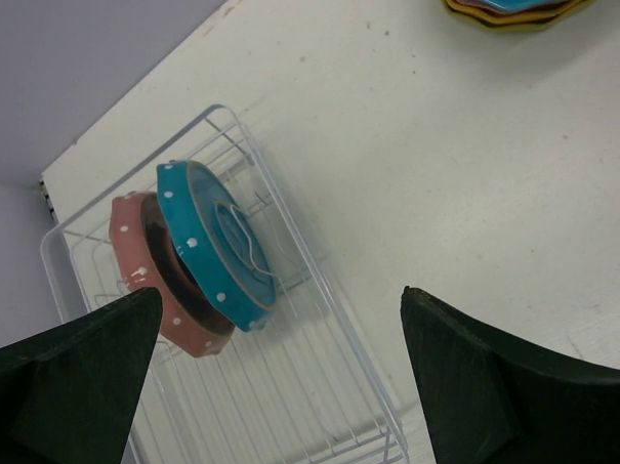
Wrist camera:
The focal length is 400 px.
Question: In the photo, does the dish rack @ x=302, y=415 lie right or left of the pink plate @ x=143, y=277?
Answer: right

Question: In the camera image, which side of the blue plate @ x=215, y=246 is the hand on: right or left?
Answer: right

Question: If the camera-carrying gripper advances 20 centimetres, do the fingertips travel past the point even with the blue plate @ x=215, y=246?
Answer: Yes.

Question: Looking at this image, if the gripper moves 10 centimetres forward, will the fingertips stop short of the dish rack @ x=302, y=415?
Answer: No.

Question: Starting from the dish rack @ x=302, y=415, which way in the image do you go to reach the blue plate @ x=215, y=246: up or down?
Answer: up

